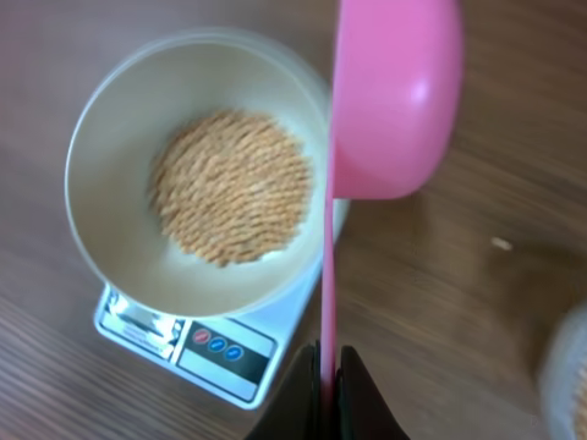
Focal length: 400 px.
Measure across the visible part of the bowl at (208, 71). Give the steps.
True span ≈ 16.8 cm
Opposite edges: (188, 315), (202, 31)
Span in pixels = √((202 − 188)² + (315 − 31)²) = 284 px
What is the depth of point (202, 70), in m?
0.262
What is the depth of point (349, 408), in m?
0.064
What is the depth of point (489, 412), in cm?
29.6
